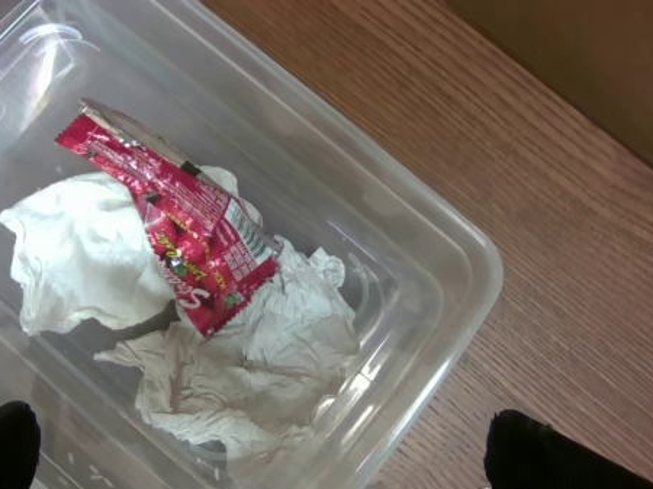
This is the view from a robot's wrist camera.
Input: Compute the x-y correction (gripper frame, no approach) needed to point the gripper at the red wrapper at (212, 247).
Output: 3 centimetres left and 3 centimetres down
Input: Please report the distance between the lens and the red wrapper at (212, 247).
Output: 25 centimetres
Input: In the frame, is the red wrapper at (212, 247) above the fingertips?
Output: yes
